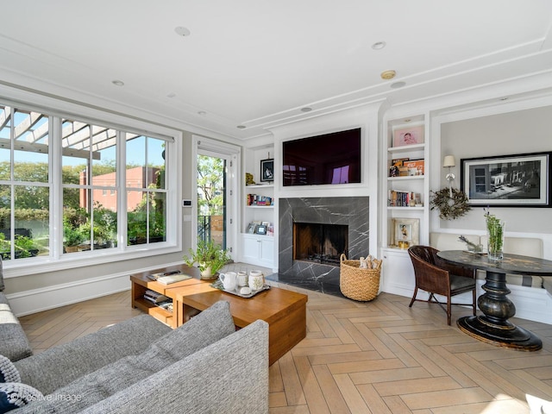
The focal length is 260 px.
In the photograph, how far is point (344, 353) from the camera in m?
2.11

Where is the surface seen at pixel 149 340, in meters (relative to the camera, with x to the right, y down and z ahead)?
(-0.70, 0.73, 1.43)

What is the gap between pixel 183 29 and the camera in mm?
2037

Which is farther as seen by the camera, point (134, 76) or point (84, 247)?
point (84, 247)

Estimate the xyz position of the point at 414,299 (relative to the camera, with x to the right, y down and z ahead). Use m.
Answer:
(1.60, 1.07, 2.99)

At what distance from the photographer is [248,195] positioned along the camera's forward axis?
5.21m

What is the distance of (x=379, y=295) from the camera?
3441mm

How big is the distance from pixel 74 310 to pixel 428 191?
444 centimetres

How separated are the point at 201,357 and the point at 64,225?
3.24m

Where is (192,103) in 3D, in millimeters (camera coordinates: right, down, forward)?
(-1109, -1385, 3451)

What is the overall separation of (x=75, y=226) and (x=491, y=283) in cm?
461

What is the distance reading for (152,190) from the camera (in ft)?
12.7

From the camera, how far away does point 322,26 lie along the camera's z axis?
201 cm

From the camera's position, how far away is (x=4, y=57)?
2.38 m

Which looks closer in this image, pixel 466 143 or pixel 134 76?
pixel 134 76

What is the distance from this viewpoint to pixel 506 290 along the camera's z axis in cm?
241

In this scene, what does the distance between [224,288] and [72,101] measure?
2856 mm

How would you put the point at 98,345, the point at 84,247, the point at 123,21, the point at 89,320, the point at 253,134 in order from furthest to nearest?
the point at 253,134
the point at 84,247
the point at 89,320
the point at 123,21
the point at 98,345

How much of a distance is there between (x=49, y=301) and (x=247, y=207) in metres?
3.22

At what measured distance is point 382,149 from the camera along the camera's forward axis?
3.56 metres

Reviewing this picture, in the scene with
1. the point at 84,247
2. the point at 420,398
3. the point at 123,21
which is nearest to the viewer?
the point at 420,398

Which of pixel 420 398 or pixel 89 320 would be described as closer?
pixel 420 398

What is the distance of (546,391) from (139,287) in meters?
3.53
